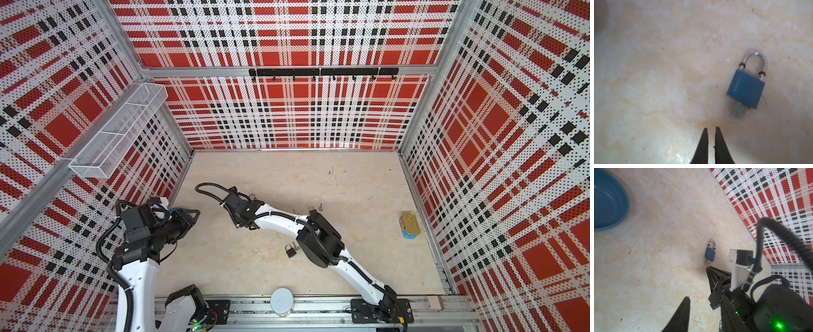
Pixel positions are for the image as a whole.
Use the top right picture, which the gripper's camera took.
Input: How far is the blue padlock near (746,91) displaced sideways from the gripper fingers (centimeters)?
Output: Right: 5.2 cm
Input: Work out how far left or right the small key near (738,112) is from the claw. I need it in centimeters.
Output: Right: 4.2 cm
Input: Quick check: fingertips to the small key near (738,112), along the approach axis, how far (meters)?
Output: 0.043 m
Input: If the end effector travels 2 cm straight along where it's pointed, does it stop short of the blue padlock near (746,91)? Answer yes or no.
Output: Yes
